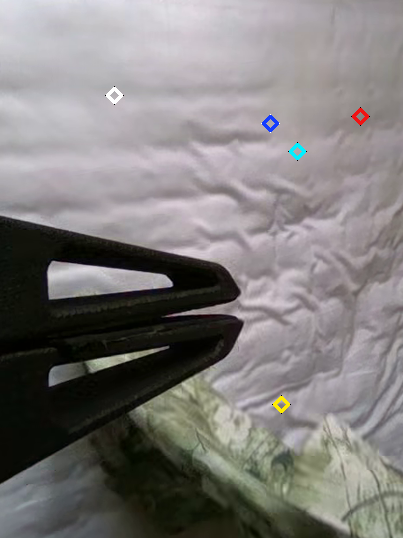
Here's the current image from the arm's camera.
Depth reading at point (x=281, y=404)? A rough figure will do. roughly 863 millimeters
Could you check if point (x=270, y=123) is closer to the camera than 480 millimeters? no
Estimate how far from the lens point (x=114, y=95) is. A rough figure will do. roughly 655 millimeters
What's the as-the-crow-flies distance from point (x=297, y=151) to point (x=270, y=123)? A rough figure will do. roughly 63 millimeters
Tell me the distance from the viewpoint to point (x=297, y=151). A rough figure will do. roughly 823 millimeters
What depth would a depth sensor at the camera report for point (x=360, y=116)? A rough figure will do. roughly 885 millimeters
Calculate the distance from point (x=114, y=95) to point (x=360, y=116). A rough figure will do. roughly 422 millimeters
